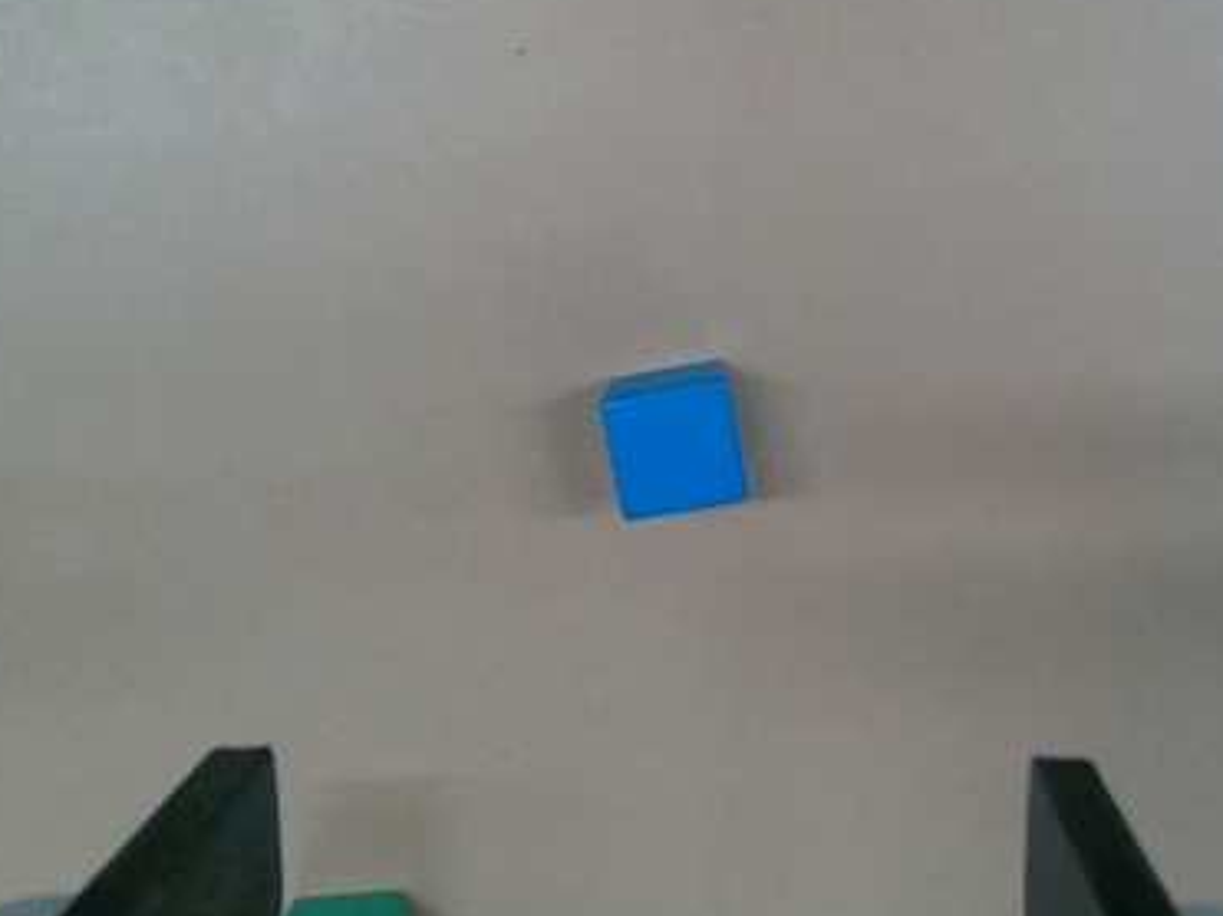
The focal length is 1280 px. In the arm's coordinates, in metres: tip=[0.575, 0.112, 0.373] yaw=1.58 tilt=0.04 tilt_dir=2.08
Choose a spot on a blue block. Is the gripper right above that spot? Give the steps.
Blue block: pixel (670, 433)
Where the gripper would land: (682, 398)
Gap right in the picture ≈ -0.005 m
Gap up in the picture ≈ -0.013 m
Picture right, in the arm's axes = (cos(yaw), sin(yaw)) = (cos(1.58), sin(1.58)) = (-0.009, 1.000)
Picture up, in the arm's axes = (-sin(yaw), cos(yaw)) = (-1.000, -0.009)
Move = gap right * picture right + gap up * picture up = -0.005 * (-0.009, 1.000) + (-0.013) * (-1.000, -0.009) = (0.013, -0.005) m
Target = tip + move = (0.575, 0.112) + (0.013, -0.005) = (0.588, 0.107) m
Length of the move = sqrt(0.013^2 + (-0.005)^2) = 0.014 m
Lined up (within 0.02 m)? 0.014 < 0.02, so yes
